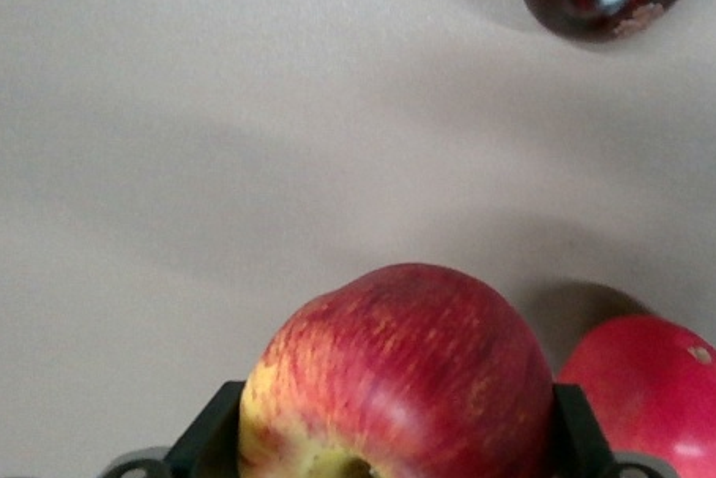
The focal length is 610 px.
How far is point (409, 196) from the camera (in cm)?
27.0
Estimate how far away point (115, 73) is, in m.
0.268
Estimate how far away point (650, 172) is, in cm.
25.8
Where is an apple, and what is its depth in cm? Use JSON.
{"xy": [398, 401], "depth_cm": 11.4}
